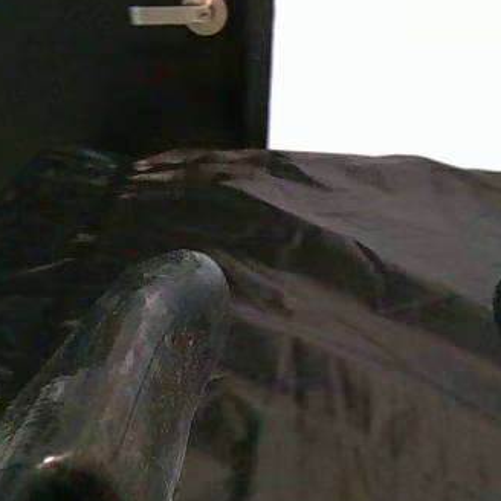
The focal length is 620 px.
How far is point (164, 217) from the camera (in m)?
0.524
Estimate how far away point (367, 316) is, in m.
0.417
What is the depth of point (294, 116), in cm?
77.7
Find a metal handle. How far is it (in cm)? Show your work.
Location: (202, 11)
Edges: (129, 11), (226, 11)
Size in the image = 226 - 129 = 97 px
Actual size ≈ 12.0 cm
Depth = focal length * actual size / size in the image = 620 * 12.0 / 97 = 76.7 cm
